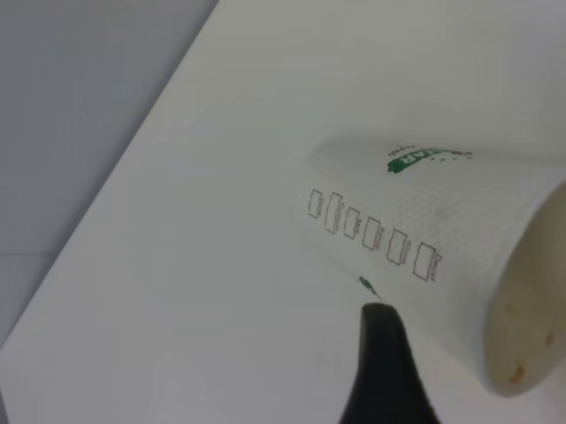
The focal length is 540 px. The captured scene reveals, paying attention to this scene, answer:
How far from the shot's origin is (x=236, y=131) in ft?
1.269

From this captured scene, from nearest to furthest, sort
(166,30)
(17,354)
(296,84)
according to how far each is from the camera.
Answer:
(296,84), (166,30), (17,354)

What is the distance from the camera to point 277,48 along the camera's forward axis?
14.32 inches

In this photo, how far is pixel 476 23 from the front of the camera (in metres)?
0.277

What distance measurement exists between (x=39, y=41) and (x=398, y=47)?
249 millimetres

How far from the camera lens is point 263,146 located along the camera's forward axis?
369 mm

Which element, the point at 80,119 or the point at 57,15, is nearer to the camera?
the point at 57,15

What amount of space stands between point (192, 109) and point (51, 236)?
0.234 meters

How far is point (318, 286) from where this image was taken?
0.339m

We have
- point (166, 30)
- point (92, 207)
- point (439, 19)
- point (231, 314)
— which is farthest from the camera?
point (92, 207)

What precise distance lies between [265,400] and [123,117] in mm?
269

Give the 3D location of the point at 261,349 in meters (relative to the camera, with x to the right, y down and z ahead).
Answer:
(-0.019, 0.090, 0.371)

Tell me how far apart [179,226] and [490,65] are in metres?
0.255

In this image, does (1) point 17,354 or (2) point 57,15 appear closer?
(2) point 57,15

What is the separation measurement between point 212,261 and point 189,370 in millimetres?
89

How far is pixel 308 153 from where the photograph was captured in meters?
0.345

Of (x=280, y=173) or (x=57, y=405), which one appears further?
(x=57, y=405)

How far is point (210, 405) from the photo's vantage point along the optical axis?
1.319 feet

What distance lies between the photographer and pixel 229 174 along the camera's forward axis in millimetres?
391

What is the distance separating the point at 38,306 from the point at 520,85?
0.514 meters

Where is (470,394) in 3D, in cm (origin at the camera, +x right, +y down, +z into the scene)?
(9.2, 8.9, 27.7)

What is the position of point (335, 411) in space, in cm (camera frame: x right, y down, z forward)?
(2.8, 11.7, 33.0)

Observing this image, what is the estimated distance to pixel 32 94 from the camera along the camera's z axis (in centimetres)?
41.3
